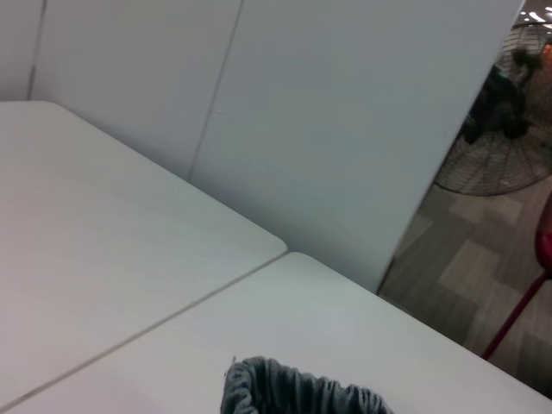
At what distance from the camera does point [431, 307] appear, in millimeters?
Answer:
About 2212 millimeters
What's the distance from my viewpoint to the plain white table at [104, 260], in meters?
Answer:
About 0.631 meters
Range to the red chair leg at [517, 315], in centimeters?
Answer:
About 134.4 centimeters
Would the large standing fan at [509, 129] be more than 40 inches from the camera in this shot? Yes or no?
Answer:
Yes
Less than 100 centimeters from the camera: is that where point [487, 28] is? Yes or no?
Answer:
Yes
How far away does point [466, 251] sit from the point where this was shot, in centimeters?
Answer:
About 293.0 centimeters
